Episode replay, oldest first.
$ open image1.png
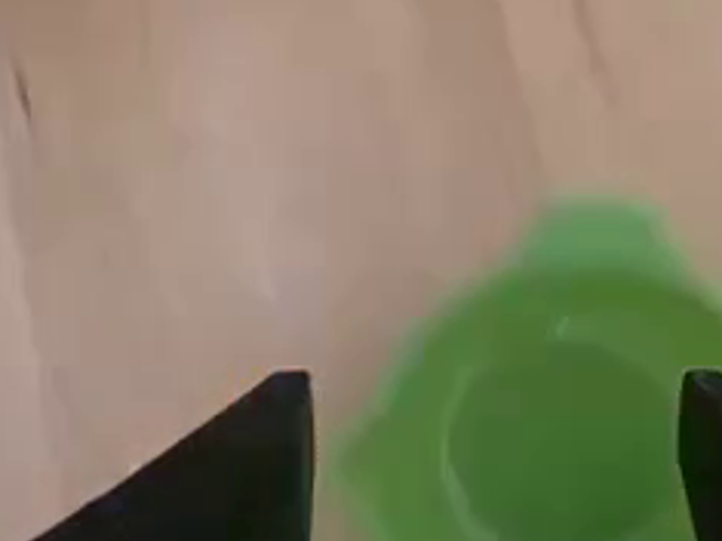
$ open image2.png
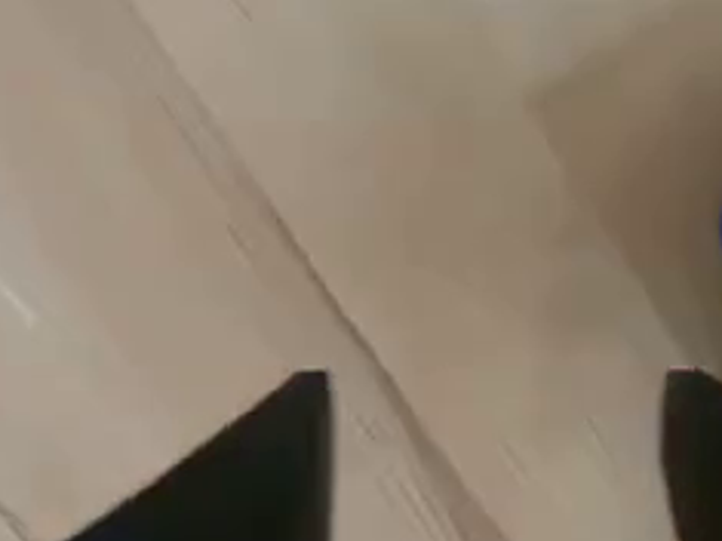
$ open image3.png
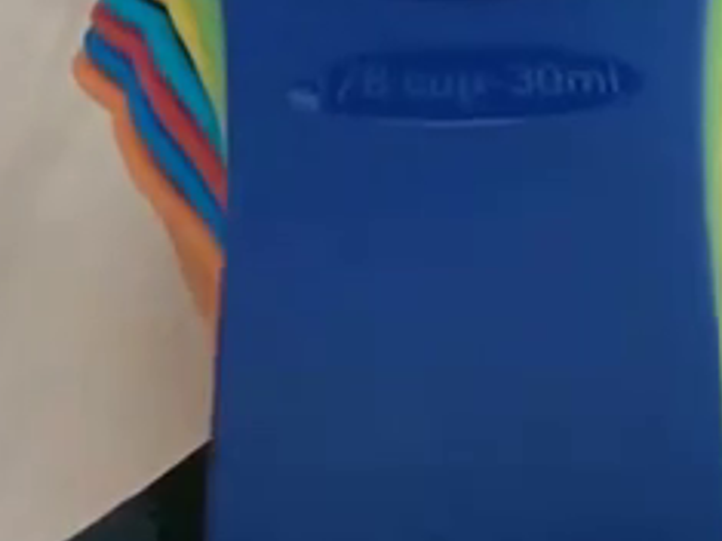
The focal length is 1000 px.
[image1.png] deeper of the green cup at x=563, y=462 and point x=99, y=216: Point x=99, y=216.
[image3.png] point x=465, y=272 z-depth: 78 millimetres.
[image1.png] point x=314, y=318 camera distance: 167 millimetres.
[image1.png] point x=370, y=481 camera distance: 148 millimetres.
